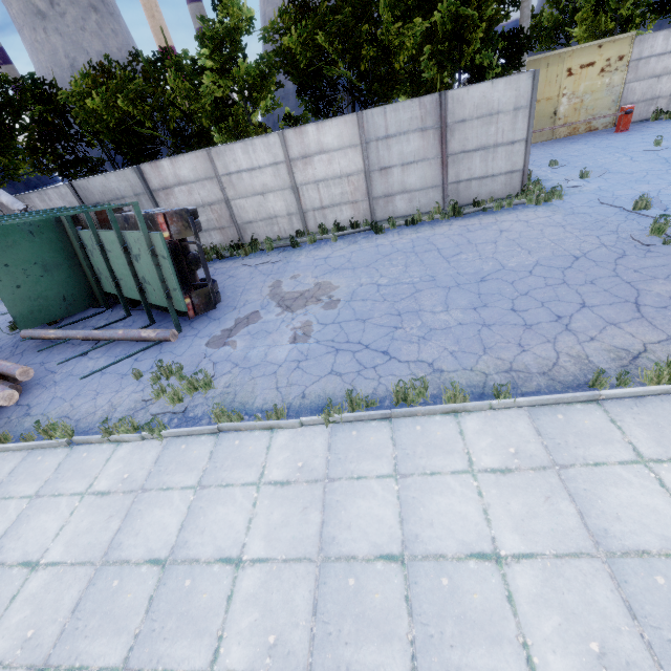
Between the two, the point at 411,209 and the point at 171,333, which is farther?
the point at 411,209

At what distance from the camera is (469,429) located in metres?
4.96

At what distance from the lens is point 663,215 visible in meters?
7.94

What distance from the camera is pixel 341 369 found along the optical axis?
21.7 ft

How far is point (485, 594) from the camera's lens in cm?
339

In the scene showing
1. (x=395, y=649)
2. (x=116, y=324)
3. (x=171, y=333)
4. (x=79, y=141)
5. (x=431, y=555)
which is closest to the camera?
(x=395, y=649)

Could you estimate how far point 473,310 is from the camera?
23.9 ft

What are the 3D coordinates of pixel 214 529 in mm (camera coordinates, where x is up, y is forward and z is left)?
(-2613, 4508, 1627)

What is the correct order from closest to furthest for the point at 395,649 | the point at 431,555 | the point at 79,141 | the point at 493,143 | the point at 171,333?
the point at 395,649 → the point at 431,555 → the point at 171,333 → the point at 493,143 → the point at 79,141

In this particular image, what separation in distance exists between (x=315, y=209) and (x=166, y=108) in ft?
23.3

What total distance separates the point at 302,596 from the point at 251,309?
7.08m

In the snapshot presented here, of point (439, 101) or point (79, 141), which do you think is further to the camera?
point (79, 141)

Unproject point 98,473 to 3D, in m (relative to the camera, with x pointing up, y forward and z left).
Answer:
(-2.35, 5.72, 4.05)

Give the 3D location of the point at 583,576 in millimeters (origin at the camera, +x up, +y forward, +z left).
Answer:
(-2405, 3354, -2478)

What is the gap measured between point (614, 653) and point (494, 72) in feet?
50.9

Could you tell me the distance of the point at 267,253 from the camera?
1288 cm

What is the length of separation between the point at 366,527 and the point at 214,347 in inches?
224

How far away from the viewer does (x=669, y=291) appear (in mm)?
6508

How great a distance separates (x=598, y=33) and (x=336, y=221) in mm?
24687

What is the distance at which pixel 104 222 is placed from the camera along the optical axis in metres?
10.0

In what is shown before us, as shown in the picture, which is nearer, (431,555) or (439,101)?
(431,555)

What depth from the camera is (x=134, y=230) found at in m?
8.89

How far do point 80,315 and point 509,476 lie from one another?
528 inches
